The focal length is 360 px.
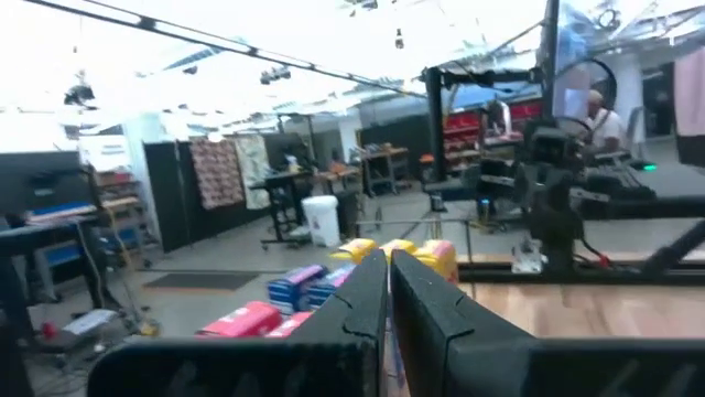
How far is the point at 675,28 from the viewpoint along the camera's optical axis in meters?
4.58

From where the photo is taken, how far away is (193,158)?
214.42 inches

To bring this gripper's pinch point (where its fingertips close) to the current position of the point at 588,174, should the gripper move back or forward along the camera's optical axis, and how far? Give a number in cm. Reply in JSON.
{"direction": "forward", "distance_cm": 38.9}

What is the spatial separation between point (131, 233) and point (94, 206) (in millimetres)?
2331

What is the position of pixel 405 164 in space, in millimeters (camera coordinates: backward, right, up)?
(-5620, 791, 582)

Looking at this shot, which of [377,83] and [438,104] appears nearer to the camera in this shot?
[438,104]

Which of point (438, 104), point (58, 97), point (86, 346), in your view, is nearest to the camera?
point (438, 104)

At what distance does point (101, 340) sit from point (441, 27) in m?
5.10

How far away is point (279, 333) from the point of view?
0.30 metres

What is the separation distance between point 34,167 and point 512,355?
3.40m

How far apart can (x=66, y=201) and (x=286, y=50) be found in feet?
9.95

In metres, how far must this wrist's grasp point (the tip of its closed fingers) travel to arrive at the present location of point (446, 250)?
0.37

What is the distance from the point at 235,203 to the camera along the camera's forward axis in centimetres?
601.8

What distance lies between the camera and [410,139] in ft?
18.16

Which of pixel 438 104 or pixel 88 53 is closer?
pixel 438 104

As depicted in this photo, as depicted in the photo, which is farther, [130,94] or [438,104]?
[130,94]

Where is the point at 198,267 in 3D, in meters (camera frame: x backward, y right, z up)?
(-4.352, -1.920, -0.802)

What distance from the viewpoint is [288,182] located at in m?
4.66

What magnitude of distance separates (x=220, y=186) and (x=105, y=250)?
2932 mm

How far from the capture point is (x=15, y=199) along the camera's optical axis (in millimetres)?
2406

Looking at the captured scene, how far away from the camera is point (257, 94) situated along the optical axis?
5.60 m

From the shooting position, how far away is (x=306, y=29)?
4.42 m

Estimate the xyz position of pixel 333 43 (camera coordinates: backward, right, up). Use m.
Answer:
(-4.928, -0.310, 2.192)

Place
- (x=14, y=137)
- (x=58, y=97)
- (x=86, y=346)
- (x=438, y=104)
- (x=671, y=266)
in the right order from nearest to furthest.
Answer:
1. (x=671, y=266)
2. (x=438, y=104)
3. (x=86, y=346)
4. (x=14, y=137)
5. (x=58, y=97)

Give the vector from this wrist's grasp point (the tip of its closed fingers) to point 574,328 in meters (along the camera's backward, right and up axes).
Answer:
(-0.413, 0.314, -0.167)

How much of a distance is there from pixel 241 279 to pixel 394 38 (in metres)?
3.78

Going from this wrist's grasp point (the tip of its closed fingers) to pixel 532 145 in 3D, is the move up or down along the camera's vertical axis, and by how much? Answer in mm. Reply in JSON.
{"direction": "up", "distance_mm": 107}
